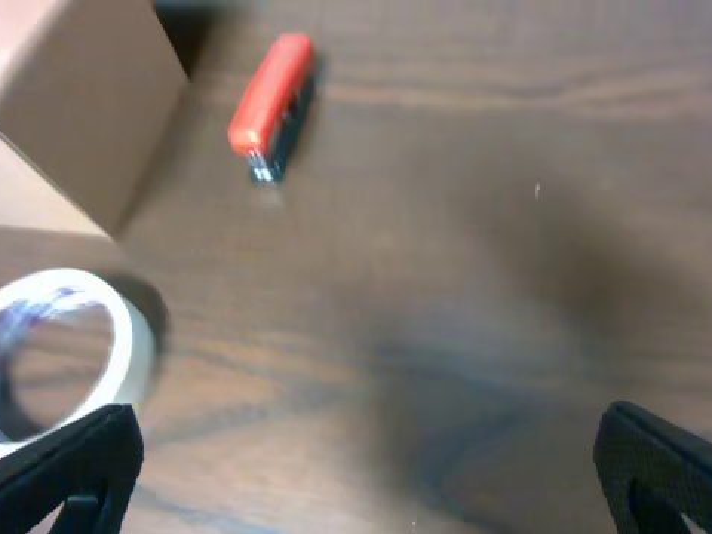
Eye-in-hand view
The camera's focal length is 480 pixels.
From the end effector fingertips to the white tape roll it is 229 millimeters.
The in-plane displacement between the gripper axis and the red lighter-like stick amounts to 53 millimeters left and 39 millimeters up.
The approach-axis offset between the TCP and the red lighter-like stick is 206 millimeters.
